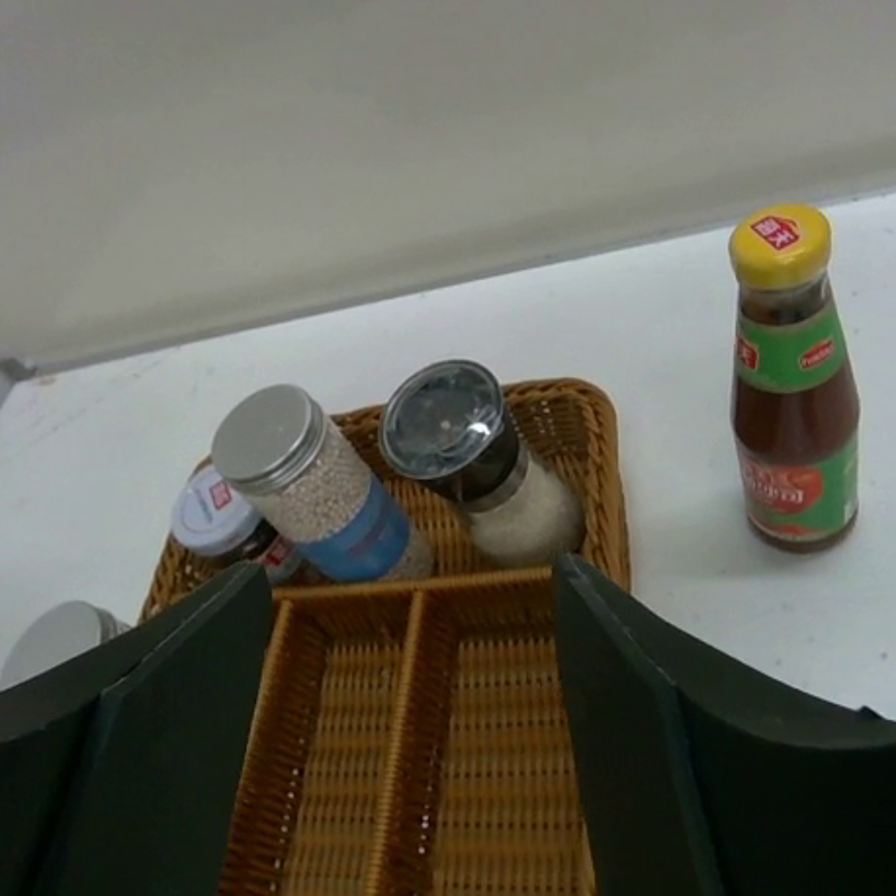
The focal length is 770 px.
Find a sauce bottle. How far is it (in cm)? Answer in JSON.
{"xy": [793, 405], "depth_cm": 30.5}
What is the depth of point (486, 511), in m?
0.382
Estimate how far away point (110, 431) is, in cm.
72.1
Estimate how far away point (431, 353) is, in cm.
60.0
